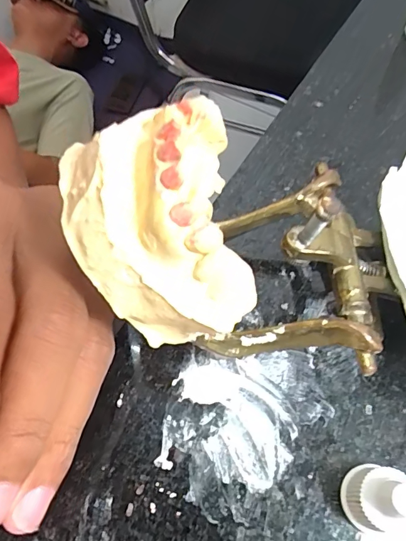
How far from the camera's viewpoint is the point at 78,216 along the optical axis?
9.7cm

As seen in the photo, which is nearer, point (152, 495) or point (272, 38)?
point (152, 495)

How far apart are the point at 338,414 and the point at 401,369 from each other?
0.030 m

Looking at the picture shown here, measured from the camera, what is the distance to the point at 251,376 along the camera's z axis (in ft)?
0.490

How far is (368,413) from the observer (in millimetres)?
142

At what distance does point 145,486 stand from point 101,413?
0.094 ft

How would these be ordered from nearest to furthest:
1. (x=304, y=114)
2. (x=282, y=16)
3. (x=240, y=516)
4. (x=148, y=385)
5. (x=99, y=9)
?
(x=240, y=516) < (x=148, y=385) < (x=304, y=114) < (x=282, y=16) < (x=99, y=9)

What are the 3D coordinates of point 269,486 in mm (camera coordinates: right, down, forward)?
(22, 71, 132)

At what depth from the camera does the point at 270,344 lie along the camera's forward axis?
135 mm

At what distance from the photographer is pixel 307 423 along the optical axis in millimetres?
141

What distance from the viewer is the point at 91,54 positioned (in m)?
1.411

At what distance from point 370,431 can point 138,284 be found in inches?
3.84

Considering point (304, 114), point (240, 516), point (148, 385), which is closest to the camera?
point (240, 516)

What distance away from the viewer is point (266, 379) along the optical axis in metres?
0.149

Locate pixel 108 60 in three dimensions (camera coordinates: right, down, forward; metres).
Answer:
(-0.309, -0.683, 1.413)

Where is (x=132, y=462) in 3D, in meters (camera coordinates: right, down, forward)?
(-0.023, 0.064, 0.135)

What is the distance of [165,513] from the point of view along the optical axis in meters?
0.128

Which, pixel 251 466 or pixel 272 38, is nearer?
pixel 251 466

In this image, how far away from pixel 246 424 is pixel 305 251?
0.063 m

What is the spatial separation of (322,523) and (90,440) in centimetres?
8.0

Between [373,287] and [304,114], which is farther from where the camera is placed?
[304,114]

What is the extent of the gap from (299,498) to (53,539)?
0.256 ft

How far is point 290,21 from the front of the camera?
1080 millimetres
